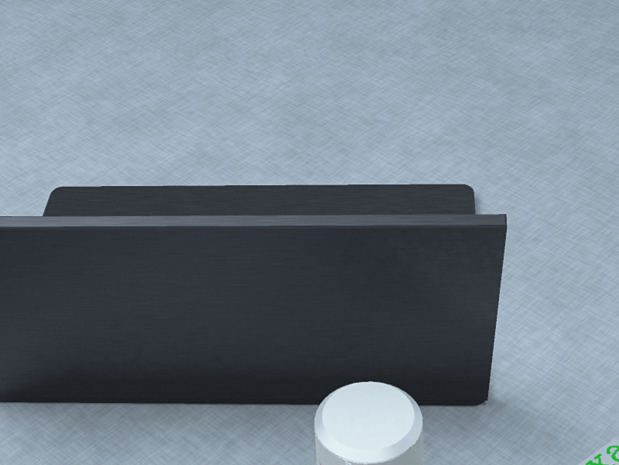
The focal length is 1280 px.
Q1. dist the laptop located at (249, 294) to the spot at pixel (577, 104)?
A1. Approx. 47.0 cm.

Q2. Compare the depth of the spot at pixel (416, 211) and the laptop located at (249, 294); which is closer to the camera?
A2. The laptop located at (249, 294).

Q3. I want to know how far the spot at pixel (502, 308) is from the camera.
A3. Approx. 87.6 cm.

